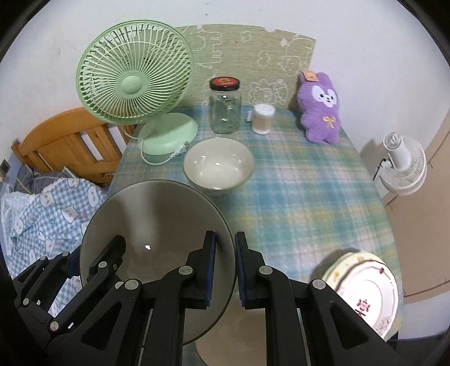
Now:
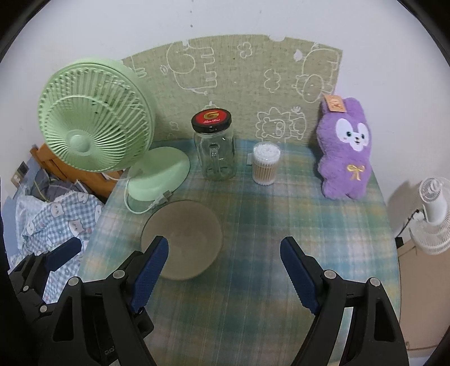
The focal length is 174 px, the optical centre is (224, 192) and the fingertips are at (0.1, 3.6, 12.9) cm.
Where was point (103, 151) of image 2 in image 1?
[150, 93]
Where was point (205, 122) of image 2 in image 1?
[221, 84]
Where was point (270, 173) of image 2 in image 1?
[268, 124]
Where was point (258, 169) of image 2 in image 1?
[259, 121]
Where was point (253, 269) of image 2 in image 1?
[273, 189]
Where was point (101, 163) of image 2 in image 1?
[143, 106]
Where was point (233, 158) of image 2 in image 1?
[238, 114]
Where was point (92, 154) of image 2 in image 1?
[139, 96]
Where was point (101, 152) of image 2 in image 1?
[149, 94]
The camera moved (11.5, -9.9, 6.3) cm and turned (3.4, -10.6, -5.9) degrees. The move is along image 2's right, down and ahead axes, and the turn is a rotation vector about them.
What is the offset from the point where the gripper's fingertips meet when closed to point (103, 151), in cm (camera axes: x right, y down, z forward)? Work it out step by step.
Same point in image 1: (150, 93)
Lens distortion: too large to triangulate
Depth ≈ 20.2 cm
Right of the camera ≈ -17.4 cm
Down from the camera ≈ -5.9 cm
Offset = (right, down, depth) - fingertips = (-17.4, -5.9, 20.2) - (0.1, 3.6, 12.9) = (-17.5, -9.5, 7.3) cm
Between the fingers? no
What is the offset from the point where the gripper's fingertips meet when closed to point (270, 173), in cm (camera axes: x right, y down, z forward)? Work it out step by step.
Same point in image 1: (268, 124)
Lens distortion: too large to triangulate
Depth ≈ 33.3 cm
Right of the camera ≈ 9.3 cm
Down from the camera ≈ -3.9 cm
Offset = (right, down, depth) - fingertips = (9.3, -3.9, 33.3) - (0.1, 3.6, 12.9) = (9.2, -7.5, 20.4) cm
Between the fingers? no
